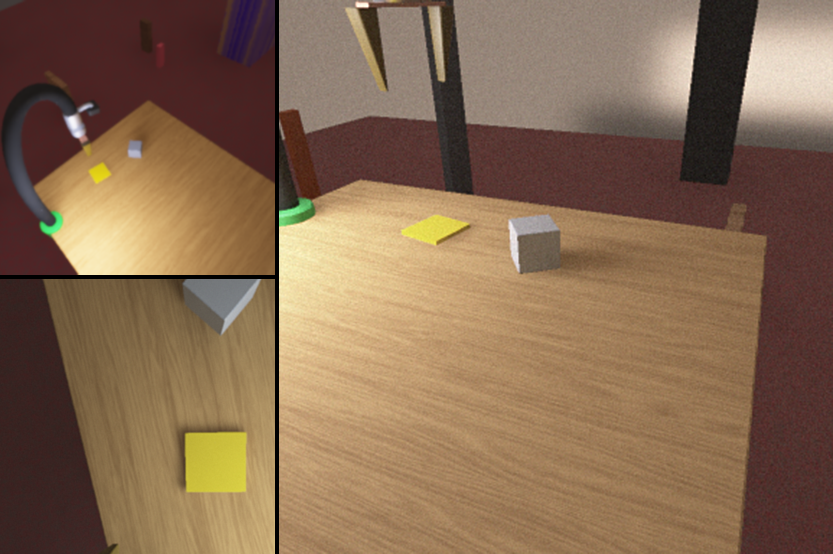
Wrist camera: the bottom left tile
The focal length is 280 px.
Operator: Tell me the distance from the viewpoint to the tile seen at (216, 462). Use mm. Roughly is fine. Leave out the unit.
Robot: 344
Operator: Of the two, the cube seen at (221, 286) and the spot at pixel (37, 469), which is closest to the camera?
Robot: cube seen at (221, 286)
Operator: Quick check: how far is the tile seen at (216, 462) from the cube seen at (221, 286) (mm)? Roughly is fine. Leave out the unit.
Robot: 200
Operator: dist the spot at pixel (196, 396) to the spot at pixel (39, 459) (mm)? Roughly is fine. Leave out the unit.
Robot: 1194
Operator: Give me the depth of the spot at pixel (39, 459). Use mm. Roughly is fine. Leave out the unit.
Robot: 1404
